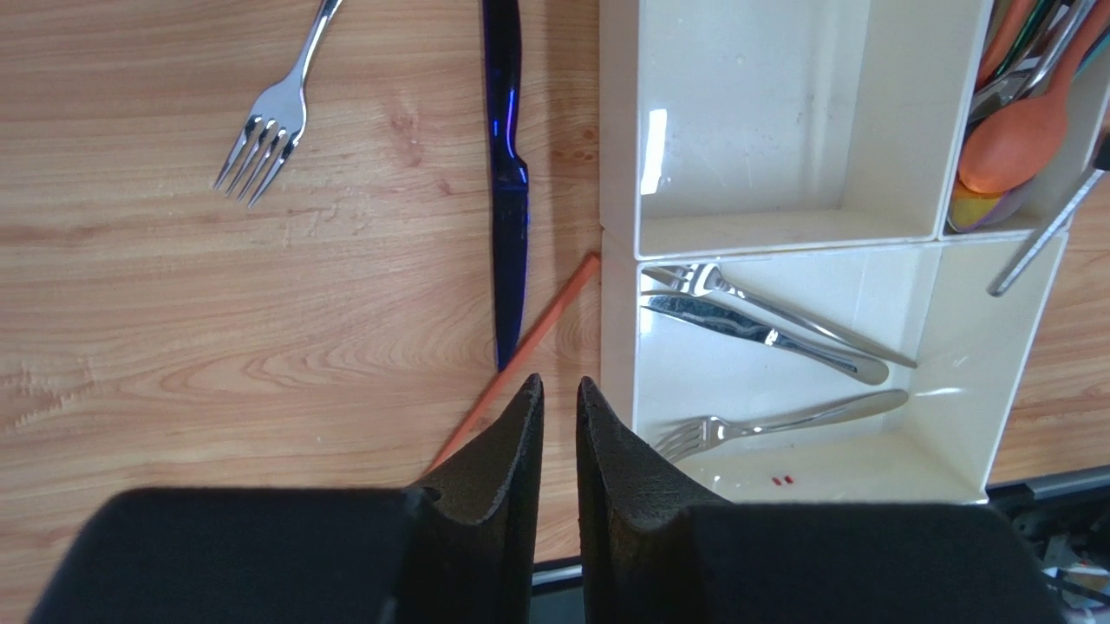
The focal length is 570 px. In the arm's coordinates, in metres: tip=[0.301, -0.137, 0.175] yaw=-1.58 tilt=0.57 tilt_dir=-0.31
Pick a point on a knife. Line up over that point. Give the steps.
Knife: at (503, 124)
Where the gripper would land: (505, 253)
Gap right in the image ≈ -0.001 m
Gap up in the image ≈ 0.066 m
Image right, in the arm's axes = (cos(yaw), sin(yaw)) = (cos(-1.58), sin(-1.58)) = (-0.009, -1.000)
Image up, in the arm's axes = (-sin(yaw), cos(yaw)) = (1.000, -0.009)
Move = gap right · image right + gap up · image up = -0.001 · (-0.009, -1.000) + 0.066 · (1.000, -0.009) = (0.066, 0.000) m
New position = tip + move = (0.301, -0.137) + (0.066, 0.000) = (0.367, -0.137) m
Length of the move = √(0.066² + 0.000²) = 0.066 m
Already lined up (within 0.02 m)? 0.066 ≥ 0.02, so no
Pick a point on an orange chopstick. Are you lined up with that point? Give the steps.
Orange chopstick: at (587, 269)
Where the gripper would land: (505, 253)
Gap right in the image ≈ 0.045 m
Gap up in the image ≈ -0.011 m
Image right, in the arm's axes = (cos(yaw), sin(yaw)) = (cos(-1.58), sin(-1.58)) = (-0.009, -1.000)
Image up, in the arm's axes = (-sin(yaw), cos(yaw)) = (1.000, -0.009)
Move = gap right · image right + gap up · image up = 0.045 · (-0.009, -1.000) + (-0.011) · (1.000, -0.009) = (-0.011, -0.045) m
New position = tip + move = (0.301, -0.137) + (-0.011, -0.045) = (0.290, -0.182) m
Length of the move = √((-0.011)² + (-0.045)²) = 0.046 m
Lined up (within 0.02 m)? 0.046 ≥ 0.02, so no
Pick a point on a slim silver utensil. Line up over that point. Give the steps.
Slim silver utensil: at (699, 280)
Where the gripper would land: (505, 253)
Gap right in the image ≈ 0.108 m
Gap up in the image ≈ -0.016 m
Image right, in the arm's axes = (cos(yaw), sin(yaw)) = (cos(-1.58), sin(-1.58)) = (-0.009, -1.000)
Image up, in the arm's axes = (-sin(yaw), cos(yaw)) = (1.000, -0.009)
Move = gap right · image right + gap up · image up = 0.108 · (-0.009, -1.000) + (-0.016) · (1.000, -0.009) = (-0.017, -0.108) m
New position = tip + move = (0.301, -0.137) + (-0.017, -0.108) = (0.284, -0.245) m
Length of the move = √((-0.017)² + (-0.108)²) = 0.109 m
Already lined up (within 0.02 m)? 0.109 ≥ 0.02, so no
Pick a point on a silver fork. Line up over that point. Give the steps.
Silver fork: at (279, 111)
Where the gripper would land: (505, 253)
Gap right in the image ≈ -0.104 m
Gap up in the image ≈ 0.071 m
Image right, in the arm's axes = (cos(yaw), sin(yaw)) = (cos(-1.58), sin(-1.58)) = (-0.009, -1.000)
Image up, in the arm's axes = (-sin(yaw), cos(yaw)) = (1.000, -0.009)
Move = gap right · image right + gap up · image up = -0.104 · (-0.009, -1.000) + 0.071 · (1.000, -0.009) = (0.072, 0.103) m
New position = tip + move = (0.301, -0.137) + (0.072, 0.103) = (0.373, -0.034) m
Length of the move = √(0.072² + 0.103²) = 0.126 m
Already lined up (within 0.02 m)? 0.126 ≥ 0.02, so no
